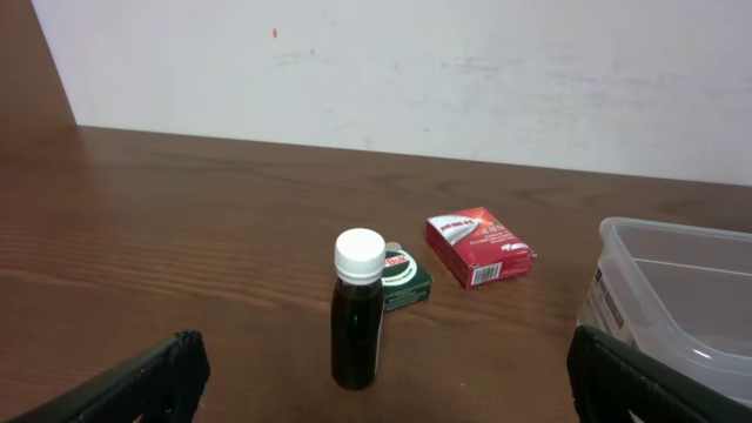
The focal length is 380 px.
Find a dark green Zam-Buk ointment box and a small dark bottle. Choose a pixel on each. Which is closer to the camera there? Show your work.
Dark green Zam-Buk ointment box: at (405, 280), depth ≈ 32.3 cm
Small dark bottle: at (358, 248), depth ≈ 21.4 cm
Comparison: 21.4 < 32.3
Closer to the camera: small dark bottle
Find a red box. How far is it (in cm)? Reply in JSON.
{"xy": [482, 252], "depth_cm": 35.3}
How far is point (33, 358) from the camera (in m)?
0.266
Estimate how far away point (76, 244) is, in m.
0.374
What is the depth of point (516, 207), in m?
0.493
